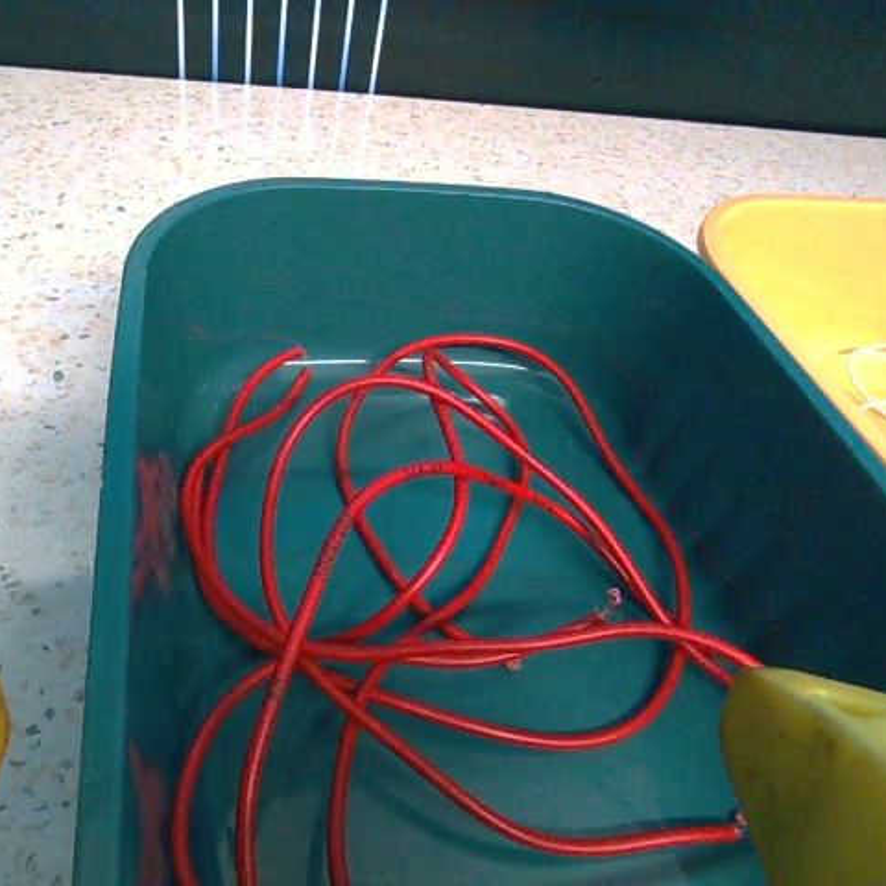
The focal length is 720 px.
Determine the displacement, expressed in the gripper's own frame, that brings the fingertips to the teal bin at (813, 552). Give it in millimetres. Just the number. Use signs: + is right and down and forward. [108, 28, 74]
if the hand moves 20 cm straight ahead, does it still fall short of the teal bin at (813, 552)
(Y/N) N.
